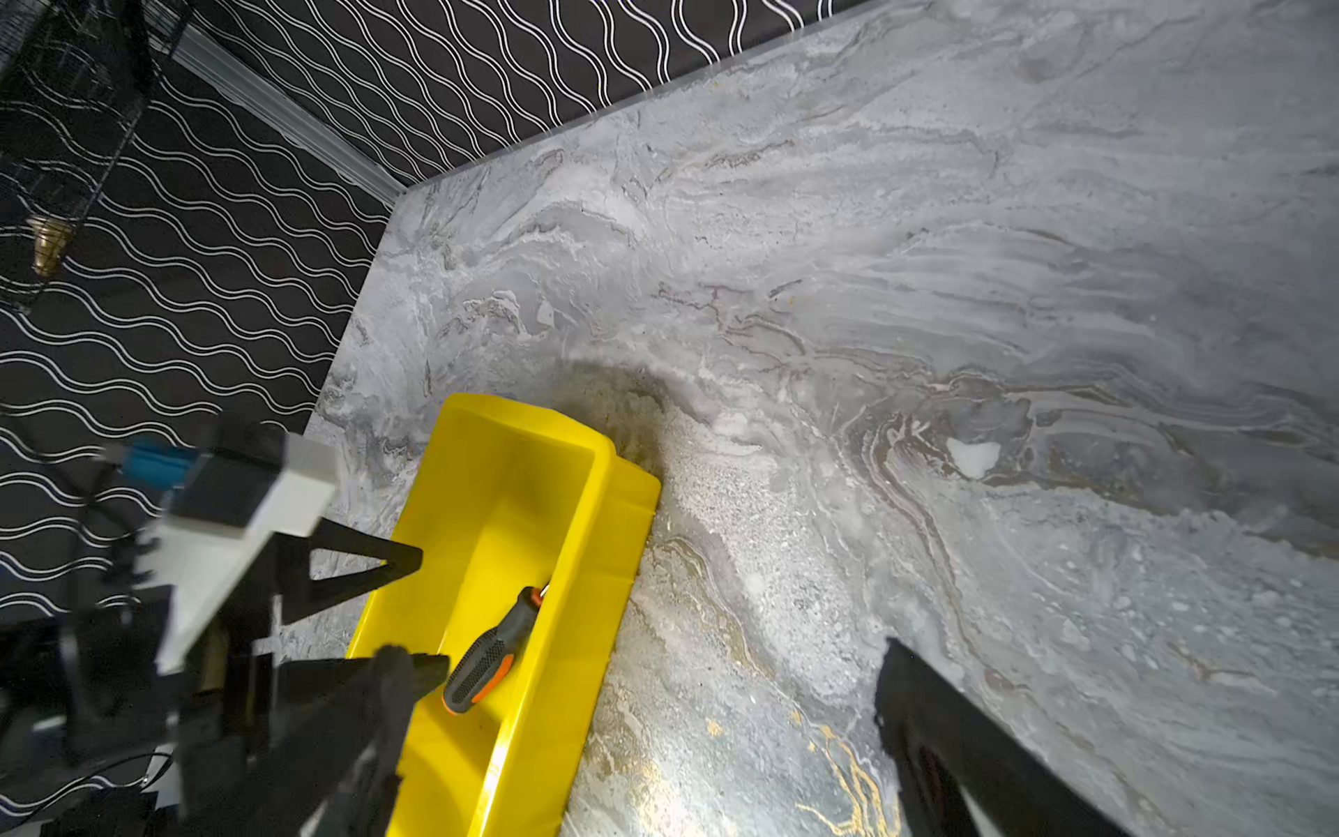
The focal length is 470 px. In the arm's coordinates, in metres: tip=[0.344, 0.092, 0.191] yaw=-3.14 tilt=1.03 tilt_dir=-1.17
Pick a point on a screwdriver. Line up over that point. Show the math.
Screwdriver: pixel (485, 664)
Where the gripper would land: (843, 656)
Error right in the picture ≈ -0.228 m
Error up in the picture ≈ -0.005 m
Picture right, in the arm's axes = (cos(yaw), sin(yaw)) = (cos(-3.14), sin(-3.14)) = (-1.000, -0.002)
Picture up, in the arm's axes = (-sin(yaw), cos(yaw)) = (0.002, -1.000)
Move = error right * picture right + error up * picture up = -0.228 * (-1.000, -0.002) + (-0.005) * (0.002, -1.000) = (0.228, 0.005) m
Goal = tip + move = (0.344, 0.092) + (0.228, 0.005) = (0.572, 0.097) m
Distance to move = sqrt(0.228^2 + 0.005^2) = 0.228 m
Lined up already (within 0.02 m)? 0.228 >= 0.02, so no
